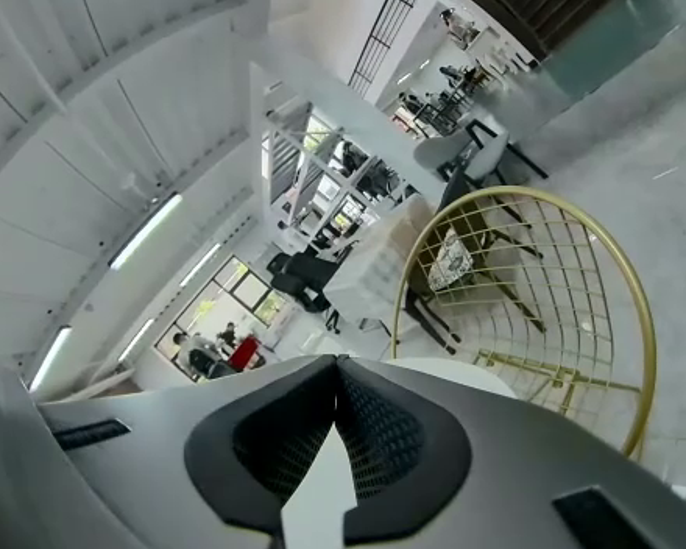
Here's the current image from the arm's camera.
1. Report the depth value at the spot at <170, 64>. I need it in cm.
113.1 cm
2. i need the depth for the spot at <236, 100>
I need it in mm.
2116 mm
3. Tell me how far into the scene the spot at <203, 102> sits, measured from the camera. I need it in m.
1.754 m
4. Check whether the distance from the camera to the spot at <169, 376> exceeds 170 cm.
yes
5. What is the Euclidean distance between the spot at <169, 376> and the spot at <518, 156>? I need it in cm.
622.1 cm
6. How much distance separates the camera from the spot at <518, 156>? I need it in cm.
110.9 cm
